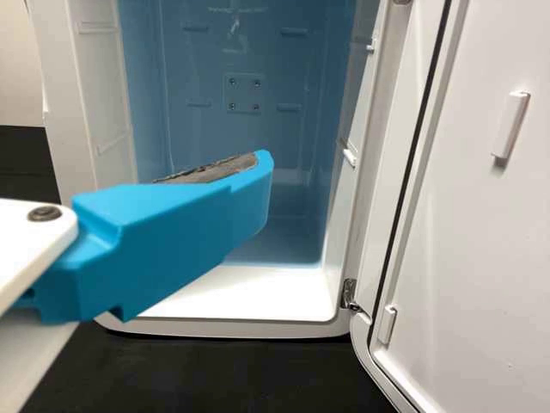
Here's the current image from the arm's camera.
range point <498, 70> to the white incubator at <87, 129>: 10.5 inches
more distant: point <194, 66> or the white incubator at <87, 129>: point <194, 66>
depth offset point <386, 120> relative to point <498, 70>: 3.1 inches
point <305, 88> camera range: 16.5 inches
